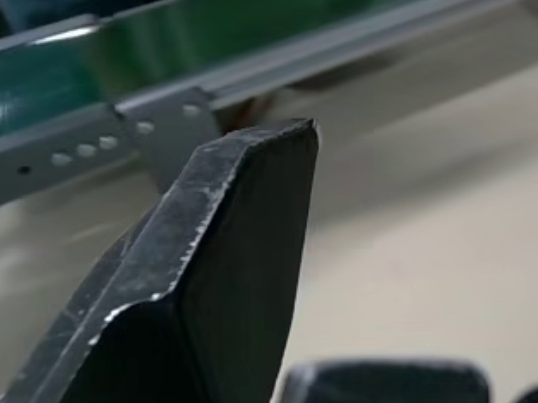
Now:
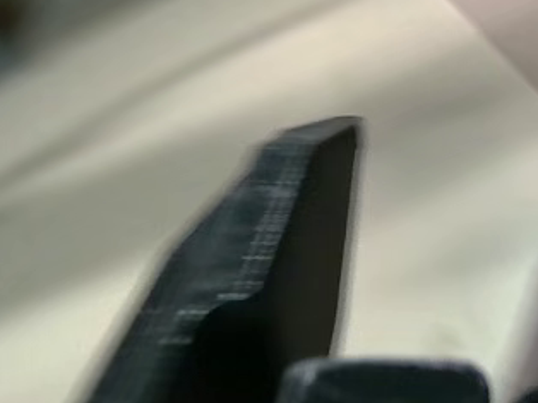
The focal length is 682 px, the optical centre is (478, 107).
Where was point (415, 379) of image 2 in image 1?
on the gripper
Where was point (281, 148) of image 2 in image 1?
on the gripper
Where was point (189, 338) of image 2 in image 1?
on the gripper
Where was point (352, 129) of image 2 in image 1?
on the gripper
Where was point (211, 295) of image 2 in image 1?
on the gripper
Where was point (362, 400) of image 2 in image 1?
on the gripper
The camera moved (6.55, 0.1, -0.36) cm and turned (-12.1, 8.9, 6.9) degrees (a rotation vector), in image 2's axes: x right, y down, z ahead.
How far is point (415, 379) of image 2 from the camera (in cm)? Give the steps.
Same point in image 1: it moves with the camera, so can't triangulate
Depth ≈ 5.8 cm
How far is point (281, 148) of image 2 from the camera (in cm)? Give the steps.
Same point in image 1: it moves with the camera, so can't triangulate
Depth ≈ 8.1 cm
